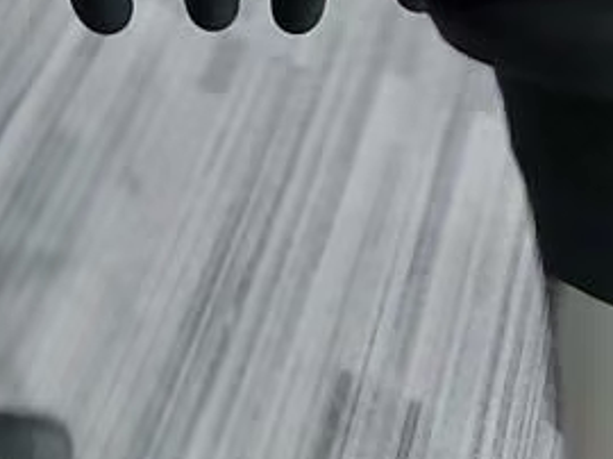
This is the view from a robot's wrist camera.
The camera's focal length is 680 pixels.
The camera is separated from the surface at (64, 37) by 66.7cm.
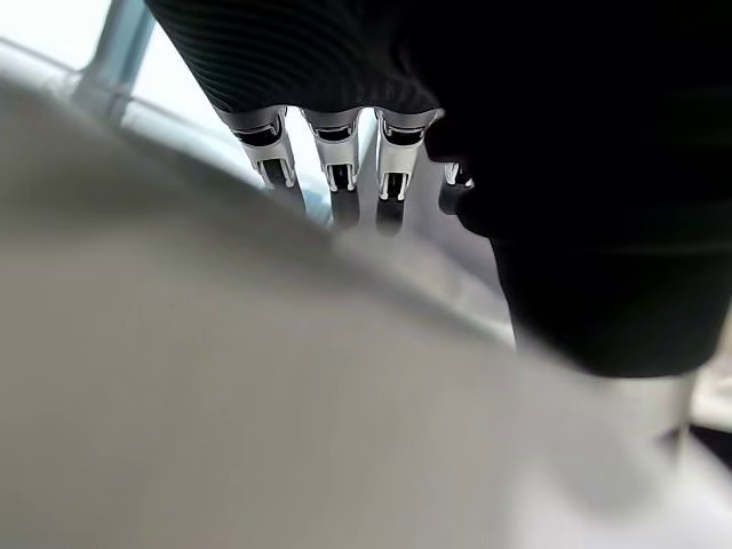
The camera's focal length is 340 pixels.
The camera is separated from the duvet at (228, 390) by 9.0cm.
